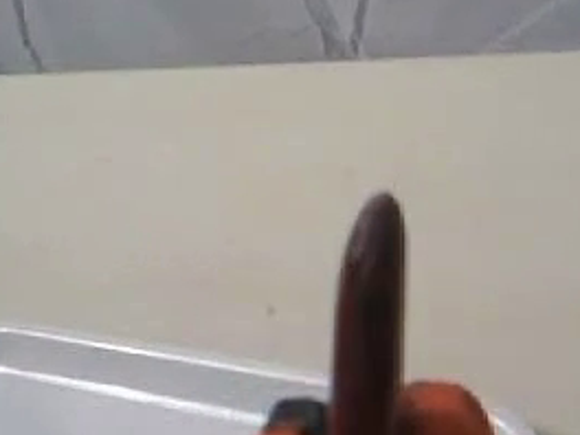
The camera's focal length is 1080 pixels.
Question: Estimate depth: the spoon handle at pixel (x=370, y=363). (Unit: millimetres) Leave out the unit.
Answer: 95

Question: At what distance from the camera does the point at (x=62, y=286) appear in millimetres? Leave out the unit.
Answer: 471

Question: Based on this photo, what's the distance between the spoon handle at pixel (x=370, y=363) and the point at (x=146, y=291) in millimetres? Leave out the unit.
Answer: 356

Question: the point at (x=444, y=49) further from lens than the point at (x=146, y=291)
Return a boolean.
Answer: true

